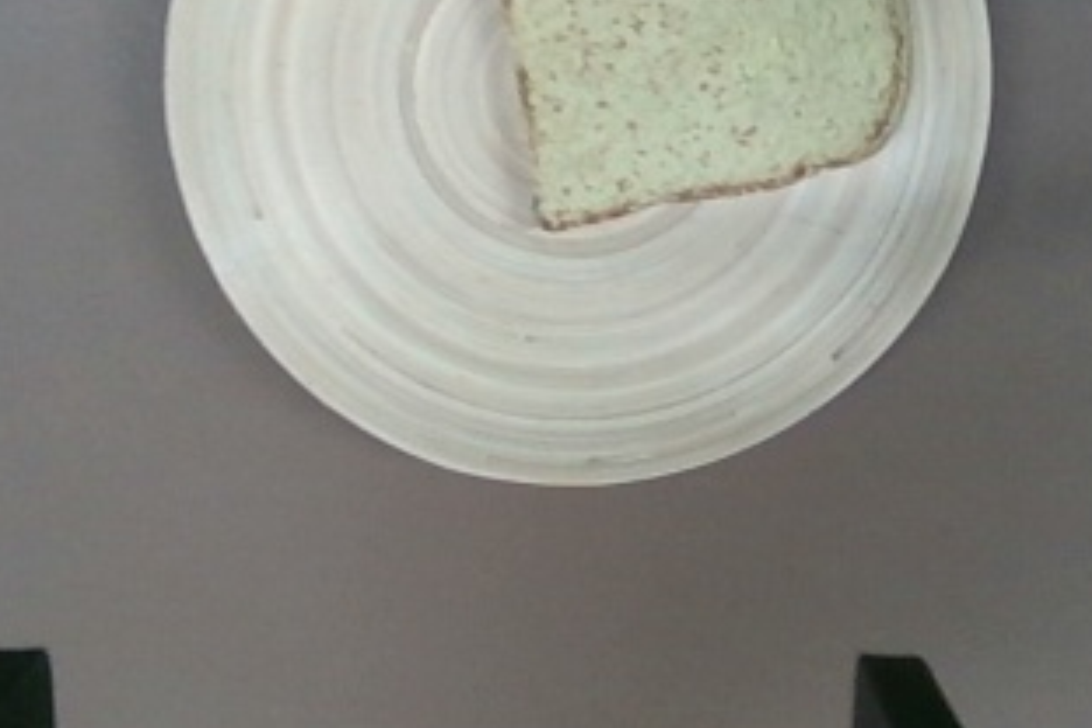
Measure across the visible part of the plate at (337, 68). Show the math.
Actual span ≈ 29.6 cm
Edges: (169, 75), (988, 75)
Span in pixels = 988 - 169 = 819 px
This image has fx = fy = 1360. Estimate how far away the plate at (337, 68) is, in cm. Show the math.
Depth = focal length × actual span / span in pixels = 1360 × 29.6 / 819 = 49.2 cm
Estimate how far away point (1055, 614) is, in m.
0.583
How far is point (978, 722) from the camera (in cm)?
59.3
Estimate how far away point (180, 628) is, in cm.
57.9
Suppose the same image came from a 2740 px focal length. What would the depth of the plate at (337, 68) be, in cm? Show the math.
Depth = focal length × actual span / span in pixels = 2740 × 29.6 / 819 = 99.0 cm
